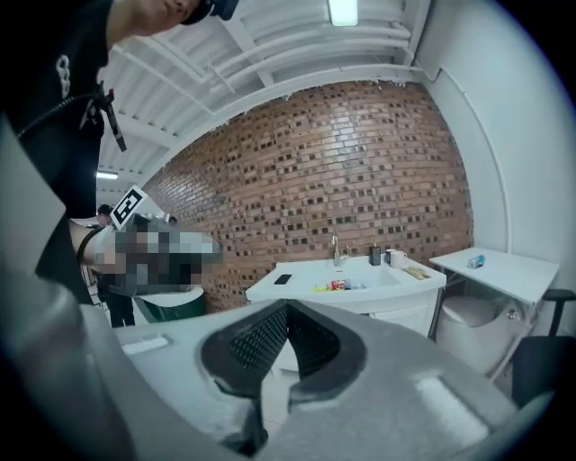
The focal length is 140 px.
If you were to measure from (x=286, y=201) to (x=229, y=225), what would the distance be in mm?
633

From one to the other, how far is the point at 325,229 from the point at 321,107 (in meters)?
1.105

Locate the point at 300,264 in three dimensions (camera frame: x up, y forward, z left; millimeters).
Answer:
(-251, 1077, -90)

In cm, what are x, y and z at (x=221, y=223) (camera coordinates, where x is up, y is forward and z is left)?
(9.7, 131.1, 68.9)

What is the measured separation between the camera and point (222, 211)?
4.255 ft

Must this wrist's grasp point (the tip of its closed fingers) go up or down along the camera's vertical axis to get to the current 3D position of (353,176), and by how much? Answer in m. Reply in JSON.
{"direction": "up", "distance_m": 0.492}

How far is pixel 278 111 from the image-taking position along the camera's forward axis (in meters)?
1.061

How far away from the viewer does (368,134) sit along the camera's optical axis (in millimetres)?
872

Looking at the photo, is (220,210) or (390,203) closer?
(390,203)

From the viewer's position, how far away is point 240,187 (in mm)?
1218

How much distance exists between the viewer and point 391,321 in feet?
1.675

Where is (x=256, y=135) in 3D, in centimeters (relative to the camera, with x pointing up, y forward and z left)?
(95.2, 114.0, 32.1)

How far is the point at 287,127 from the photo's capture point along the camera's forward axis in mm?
1050

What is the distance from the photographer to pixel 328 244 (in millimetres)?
1034

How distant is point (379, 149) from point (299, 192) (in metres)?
0.743

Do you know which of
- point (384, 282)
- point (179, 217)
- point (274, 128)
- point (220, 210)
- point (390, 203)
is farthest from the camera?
point (179, 217)

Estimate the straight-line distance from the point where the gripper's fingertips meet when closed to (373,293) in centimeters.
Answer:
58.2

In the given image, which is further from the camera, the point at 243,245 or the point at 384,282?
the point at 243,245

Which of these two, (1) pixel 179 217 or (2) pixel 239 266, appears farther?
(1) pixel 179 217

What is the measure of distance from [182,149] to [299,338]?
2.441 m

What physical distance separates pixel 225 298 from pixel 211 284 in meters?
0.244

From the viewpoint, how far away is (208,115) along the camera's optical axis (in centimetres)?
137.2

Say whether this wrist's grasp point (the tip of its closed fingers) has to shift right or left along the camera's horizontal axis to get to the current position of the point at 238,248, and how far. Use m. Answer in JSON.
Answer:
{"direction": "left", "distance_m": 0.490}

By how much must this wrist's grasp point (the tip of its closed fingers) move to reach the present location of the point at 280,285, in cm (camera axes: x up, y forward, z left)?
(-26.7, 68.7, 4.5)

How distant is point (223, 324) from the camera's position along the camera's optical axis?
0.064m

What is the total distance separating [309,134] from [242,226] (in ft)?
3.331

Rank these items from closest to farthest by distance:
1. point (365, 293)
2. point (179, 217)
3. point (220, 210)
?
point (365, 293) < point (220, 210) < point (179, 217)
